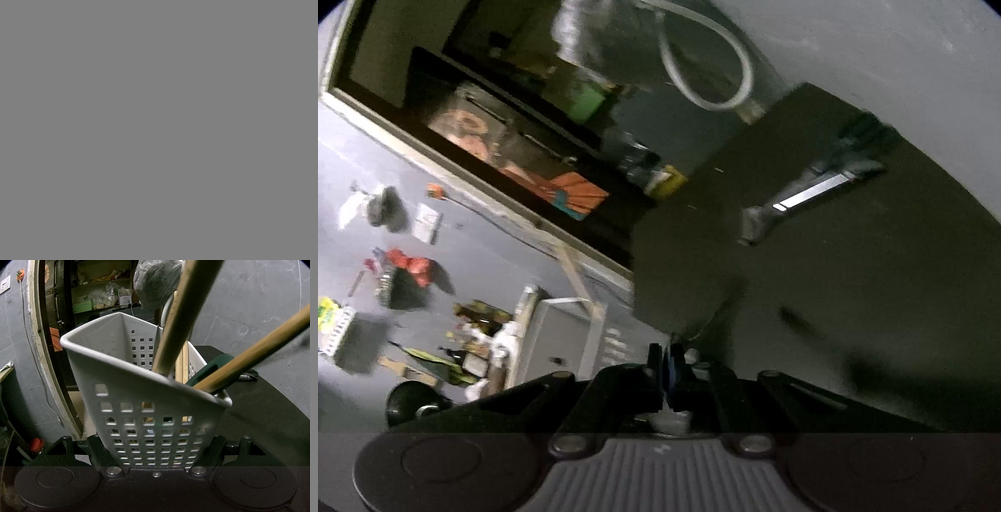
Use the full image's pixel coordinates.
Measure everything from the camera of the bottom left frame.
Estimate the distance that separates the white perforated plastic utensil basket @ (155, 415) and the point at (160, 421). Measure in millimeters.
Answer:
approx. 5 millimeters
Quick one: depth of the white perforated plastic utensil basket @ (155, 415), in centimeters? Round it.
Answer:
approx. 7 centimeters
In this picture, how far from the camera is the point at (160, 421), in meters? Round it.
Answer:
approx. 0.07 meters
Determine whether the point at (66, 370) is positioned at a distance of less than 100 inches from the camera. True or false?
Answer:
true
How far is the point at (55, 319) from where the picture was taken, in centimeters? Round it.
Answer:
approx. 106 centimeters
